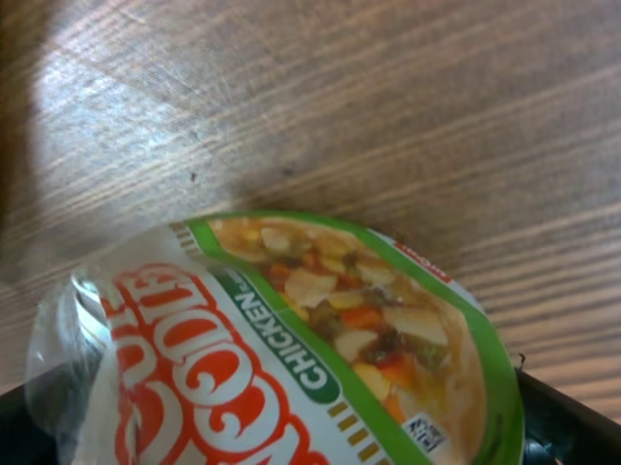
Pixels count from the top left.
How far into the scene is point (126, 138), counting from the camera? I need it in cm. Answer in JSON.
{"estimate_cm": 13}
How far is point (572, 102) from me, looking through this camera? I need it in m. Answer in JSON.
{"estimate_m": 0.11}
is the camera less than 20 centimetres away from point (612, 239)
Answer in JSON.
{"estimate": true}
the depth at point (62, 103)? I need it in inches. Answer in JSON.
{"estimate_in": 5}
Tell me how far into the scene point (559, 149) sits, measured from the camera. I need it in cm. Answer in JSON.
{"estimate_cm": 11}
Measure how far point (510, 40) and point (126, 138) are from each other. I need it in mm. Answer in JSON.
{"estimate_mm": 110}
